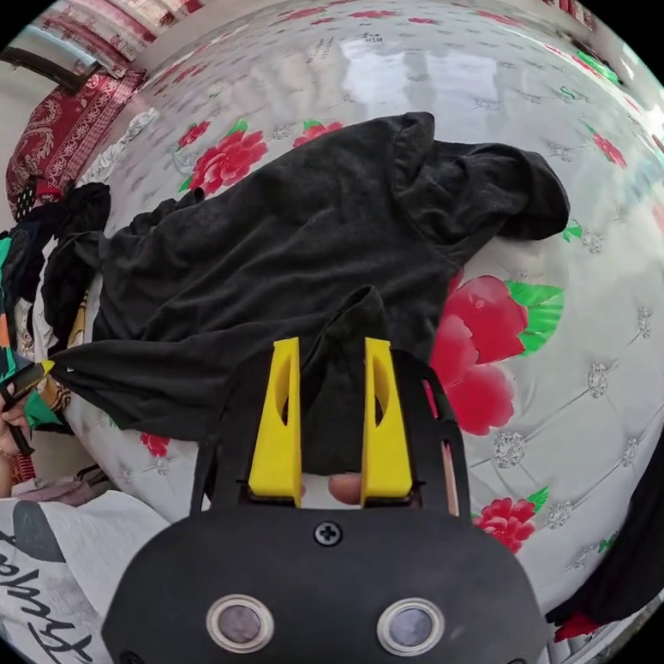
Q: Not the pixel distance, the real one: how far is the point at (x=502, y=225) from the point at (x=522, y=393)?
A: Roughly 0.148 metres.
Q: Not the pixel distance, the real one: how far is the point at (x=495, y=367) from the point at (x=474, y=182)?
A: Roughly 0.161 metres.
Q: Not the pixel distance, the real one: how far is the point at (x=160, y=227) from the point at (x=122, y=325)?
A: Roughly 0.164 metres.
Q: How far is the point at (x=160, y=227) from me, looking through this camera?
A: Roughly 0.254 metres.
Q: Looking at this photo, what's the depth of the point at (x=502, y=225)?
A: Roughly 0.175 metres.
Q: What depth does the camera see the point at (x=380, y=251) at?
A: Roughly 0.211 metres.
